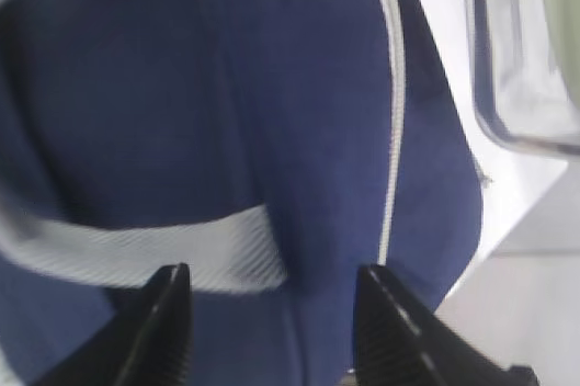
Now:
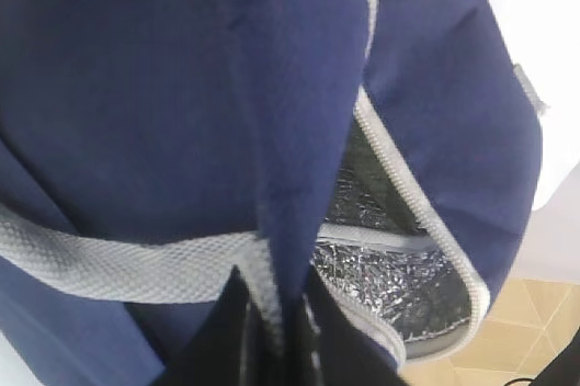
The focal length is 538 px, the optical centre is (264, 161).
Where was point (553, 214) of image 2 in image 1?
[463, 306]
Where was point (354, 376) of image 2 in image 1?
on the gripper
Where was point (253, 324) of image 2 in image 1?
on the gripper
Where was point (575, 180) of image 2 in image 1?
[483, 274]
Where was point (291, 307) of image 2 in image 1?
on the gripper
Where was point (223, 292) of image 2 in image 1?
on the gripper
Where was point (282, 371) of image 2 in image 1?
on the gripper
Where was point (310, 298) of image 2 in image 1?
on the gripper
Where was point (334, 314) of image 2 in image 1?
on the gripper
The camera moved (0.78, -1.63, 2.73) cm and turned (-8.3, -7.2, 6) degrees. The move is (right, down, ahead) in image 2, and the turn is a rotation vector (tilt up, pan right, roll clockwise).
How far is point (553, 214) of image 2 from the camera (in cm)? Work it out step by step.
In image 1: (463, 306)
Lens distortion: small
Without the rotation = (463, 306) rotated by (8.3, 7.2, -6) degrees = (548, 205)
Shift in y = 205 - 214 = -9 px, too small to triangulate
Depth by eye ≈ 106.7 cm
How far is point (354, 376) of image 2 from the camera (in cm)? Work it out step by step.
In image 1: it moves with the camera, so can't triangulate
Depth by eye ≈ 7.5 cm
